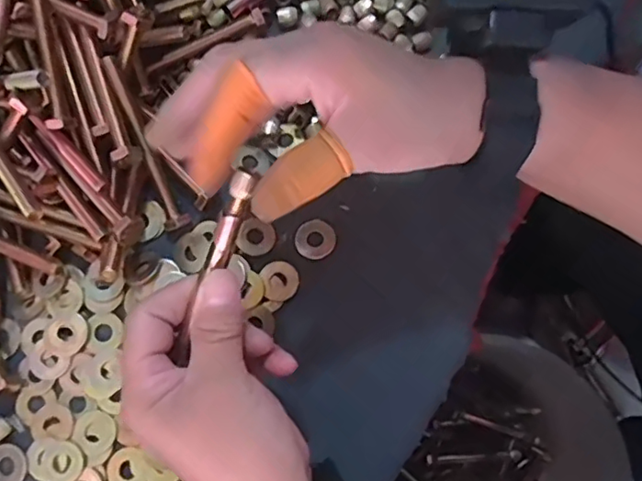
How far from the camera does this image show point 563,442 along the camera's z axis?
68.2cm

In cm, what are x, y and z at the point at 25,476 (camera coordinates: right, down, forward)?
(-16.9, 13.5, 33.7)

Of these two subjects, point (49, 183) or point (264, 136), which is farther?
point (264, 136)

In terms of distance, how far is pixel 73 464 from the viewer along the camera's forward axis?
1.092 ft

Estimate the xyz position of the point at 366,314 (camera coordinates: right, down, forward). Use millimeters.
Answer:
(27, 45, 357)

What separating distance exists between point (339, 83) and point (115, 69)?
0.524 feet

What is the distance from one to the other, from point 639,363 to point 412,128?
35.7 cm

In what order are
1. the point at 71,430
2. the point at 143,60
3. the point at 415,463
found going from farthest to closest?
the point at 415,463, the point at 143,60, the point at 71,430

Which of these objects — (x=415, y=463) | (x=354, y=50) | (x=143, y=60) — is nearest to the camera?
(x=354, y=50)

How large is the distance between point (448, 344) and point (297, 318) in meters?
0.092

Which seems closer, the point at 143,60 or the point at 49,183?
the point at 49,183

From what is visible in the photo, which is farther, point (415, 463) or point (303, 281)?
point (415, 463)

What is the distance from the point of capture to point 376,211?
1.162ft

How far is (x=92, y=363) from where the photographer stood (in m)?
0.349

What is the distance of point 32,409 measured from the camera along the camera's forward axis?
0.347 meters

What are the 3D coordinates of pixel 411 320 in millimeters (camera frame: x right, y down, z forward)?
(54, 48, 356)

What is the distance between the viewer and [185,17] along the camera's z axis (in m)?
0.389

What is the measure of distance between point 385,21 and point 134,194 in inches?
7.82

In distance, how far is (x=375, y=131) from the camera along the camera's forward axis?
255mm

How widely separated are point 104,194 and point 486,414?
53.6cm

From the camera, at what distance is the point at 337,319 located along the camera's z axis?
0.357 m

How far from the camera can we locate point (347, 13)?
0.396 m

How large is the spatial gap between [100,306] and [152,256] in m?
0.043
